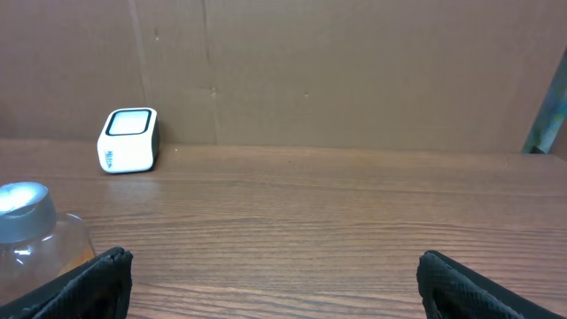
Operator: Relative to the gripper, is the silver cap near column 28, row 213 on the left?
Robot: yes
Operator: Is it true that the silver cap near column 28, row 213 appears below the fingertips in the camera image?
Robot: no
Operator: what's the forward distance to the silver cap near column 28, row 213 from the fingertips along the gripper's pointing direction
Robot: 64 millimetres
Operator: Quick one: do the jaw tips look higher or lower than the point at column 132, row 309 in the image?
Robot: higher
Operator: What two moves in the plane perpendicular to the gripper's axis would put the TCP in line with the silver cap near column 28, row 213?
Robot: left by 147 millimetres, then down by 27 millimetres
